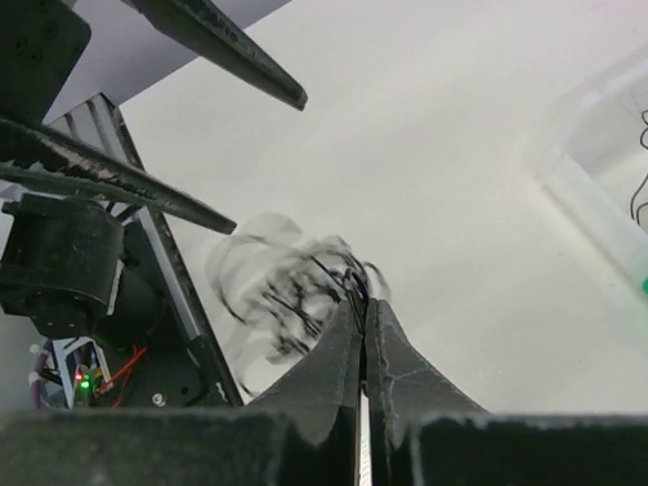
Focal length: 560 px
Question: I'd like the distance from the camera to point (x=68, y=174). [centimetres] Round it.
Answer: 15

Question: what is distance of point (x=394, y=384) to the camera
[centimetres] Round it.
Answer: 9

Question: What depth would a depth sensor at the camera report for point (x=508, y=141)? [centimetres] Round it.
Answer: 47

